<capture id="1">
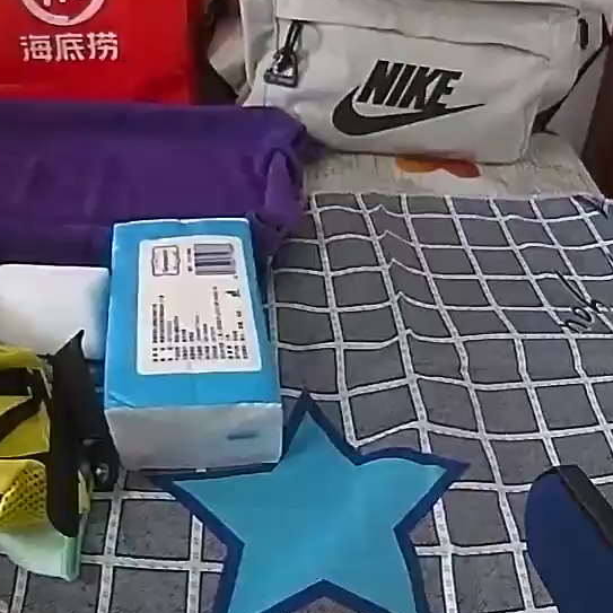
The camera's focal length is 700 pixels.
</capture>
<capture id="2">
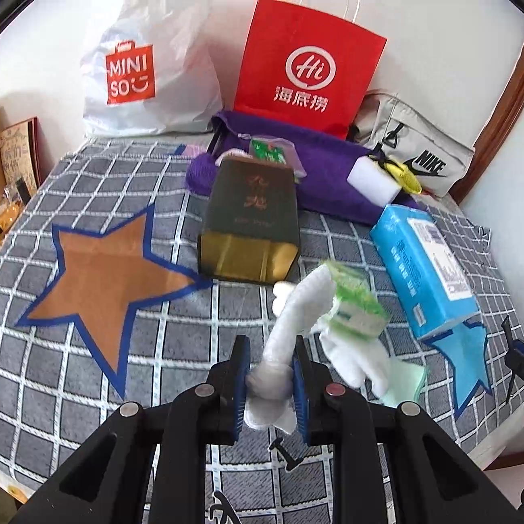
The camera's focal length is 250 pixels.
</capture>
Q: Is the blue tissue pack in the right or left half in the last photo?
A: right
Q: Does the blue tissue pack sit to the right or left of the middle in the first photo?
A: left
